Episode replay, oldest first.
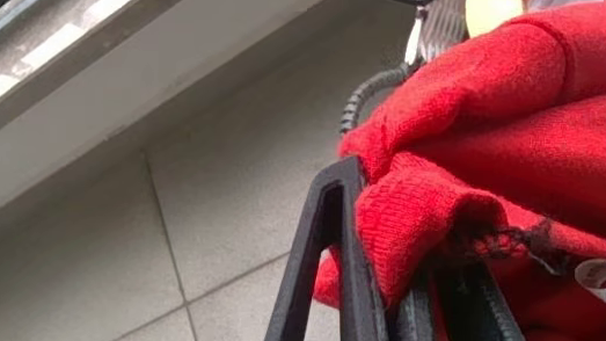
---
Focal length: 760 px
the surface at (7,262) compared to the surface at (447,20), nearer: the surface at (447,20)
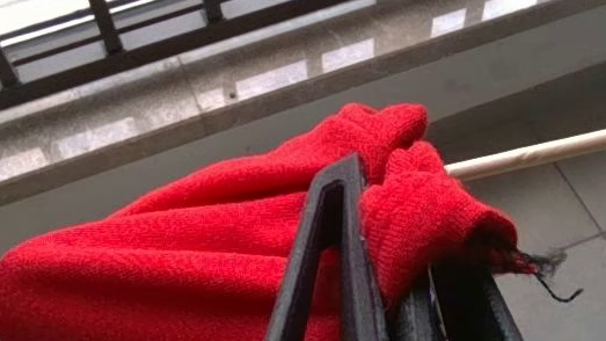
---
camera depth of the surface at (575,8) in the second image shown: 105 cm
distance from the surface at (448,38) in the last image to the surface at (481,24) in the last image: 5 cm
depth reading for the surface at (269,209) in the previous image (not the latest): 101 cm
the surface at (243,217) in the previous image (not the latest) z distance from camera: 103 cm
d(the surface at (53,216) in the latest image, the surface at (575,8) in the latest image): 76 cm
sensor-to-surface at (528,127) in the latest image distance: 124 cm
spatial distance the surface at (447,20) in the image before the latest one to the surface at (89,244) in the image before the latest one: 76 cm
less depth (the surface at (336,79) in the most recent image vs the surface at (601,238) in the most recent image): the surface at (336,79) in the most recent image
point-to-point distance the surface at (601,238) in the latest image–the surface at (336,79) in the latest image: 49 cm
